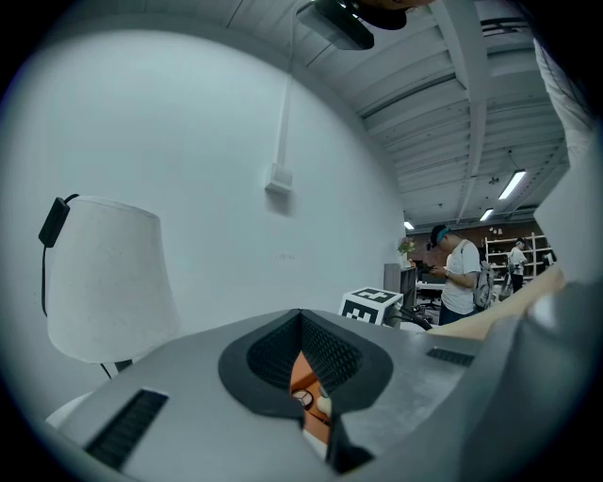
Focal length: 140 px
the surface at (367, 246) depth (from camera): 0.878 m
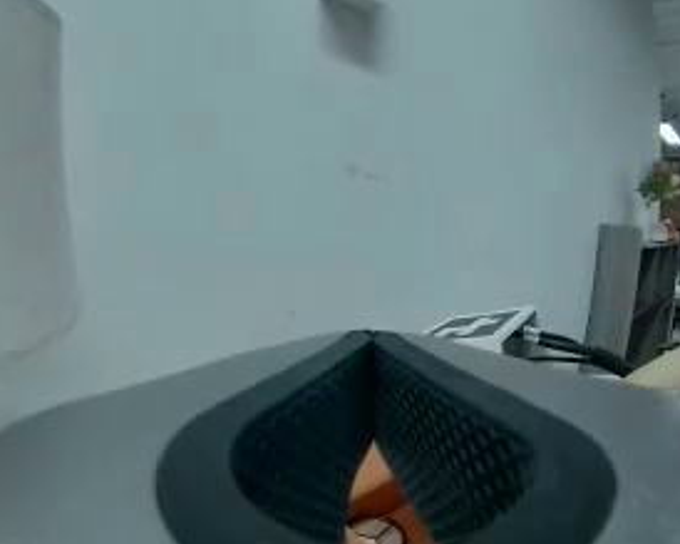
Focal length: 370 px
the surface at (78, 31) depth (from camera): 0.271 m
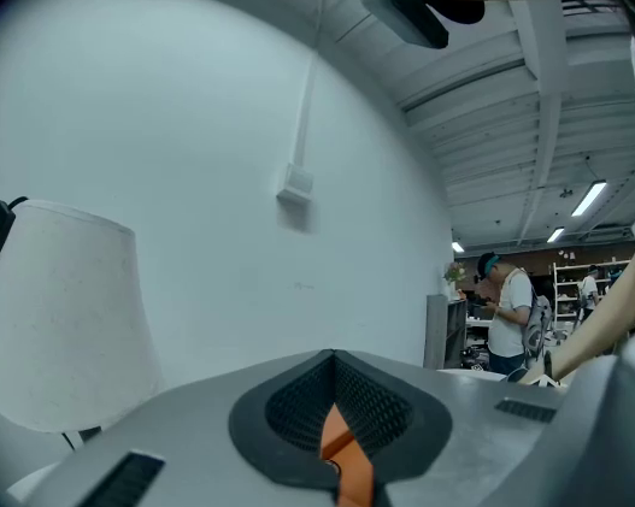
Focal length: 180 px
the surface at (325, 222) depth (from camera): 0.553 m
